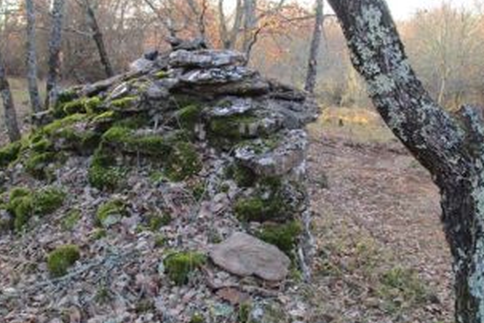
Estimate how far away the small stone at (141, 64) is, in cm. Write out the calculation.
Endpoints: (129, 65), (153, 65)
Physical size: about 33.0 cm
Apparent size = 153 - 129 = 24 px
Focal length: about 570 px
Distance from the camera = focal length * physical size / apparent size = 570 * 33.0 / 24 = 783.8 cm
